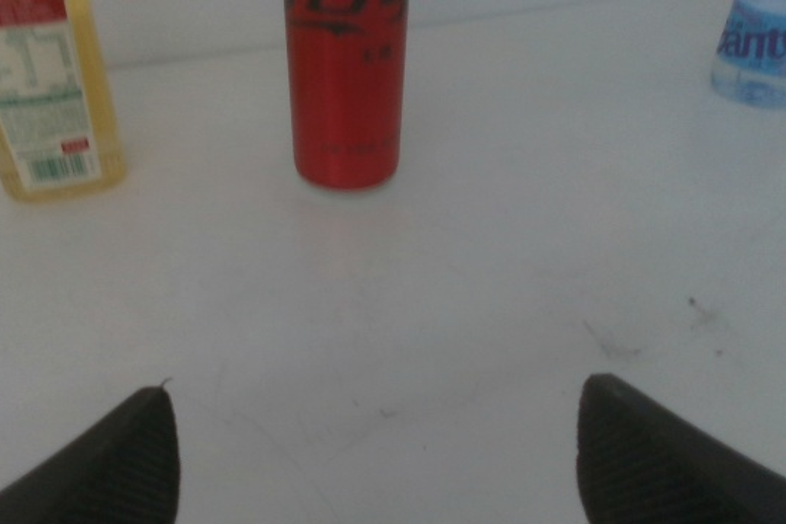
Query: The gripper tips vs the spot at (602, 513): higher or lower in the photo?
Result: higher
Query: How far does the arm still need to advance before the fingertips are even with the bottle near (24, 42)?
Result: 0.199m
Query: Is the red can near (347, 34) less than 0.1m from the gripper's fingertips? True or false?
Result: false
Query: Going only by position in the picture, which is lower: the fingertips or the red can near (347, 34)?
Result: the fingertips
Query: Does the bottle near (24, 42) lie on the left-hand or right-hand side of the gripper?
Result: left
